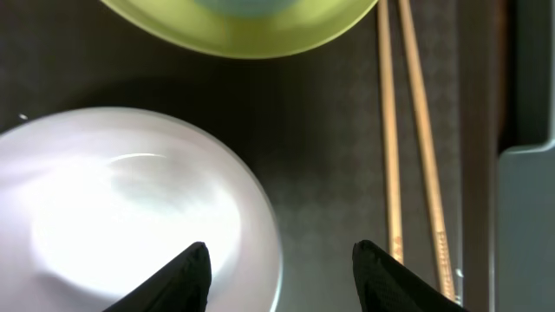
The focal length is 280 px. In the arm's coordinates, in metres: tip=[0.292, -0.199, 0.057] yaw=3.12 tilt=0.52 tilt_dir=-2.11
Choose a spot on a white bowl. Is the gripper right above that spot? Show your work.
White bowl: pixel (126, 186)
Going straight down, the gripper lands at: (252, 223)
Error right in the image ~ -0.061 m
Error up in the image ~ 0.018 m
Image right, in the arm's axes = (cos(yaw), sin(yaw)) = (cos(3.12), sin(3.12)) = (-1.000, 0.022)
Image up, in the arm's axes = (-sin(yaw), cos(yaw)) = (-0.022, -1.000)
Move = error right * image right + error up * image up = -0.061 * (-1.000, 0.022) + 0.018 * (-0.022, -1.000) = (0.061, -0.019) m
Target = tip + move = (0.292, -0.199) + (0.061, -0.019) = (0.353, -0.218) m
Length of the move = sqrt(0.061**2 + (-0.019)**2) = 0.064 m
Lined up (within 0.02 m)? 0.064 >= 0.02, so no
